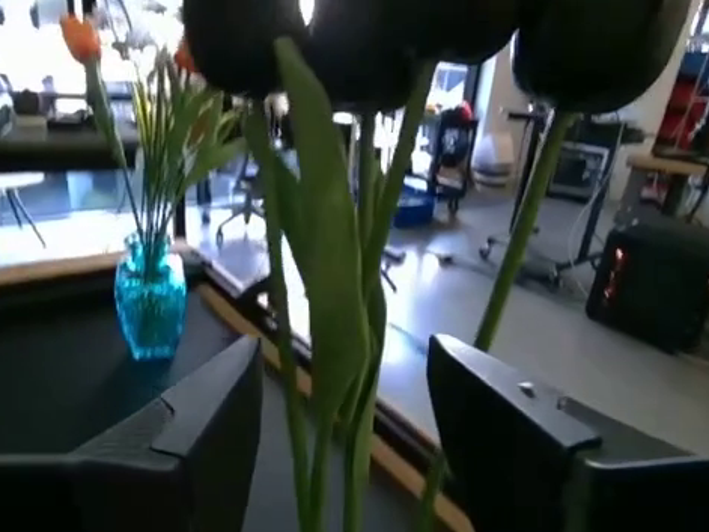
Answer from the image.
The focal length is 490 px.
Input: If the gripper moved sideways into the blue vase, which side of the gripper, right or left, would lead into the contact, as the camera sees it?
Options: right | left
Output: left
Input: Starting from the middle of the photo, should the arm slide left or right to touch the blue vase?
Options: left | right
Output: left
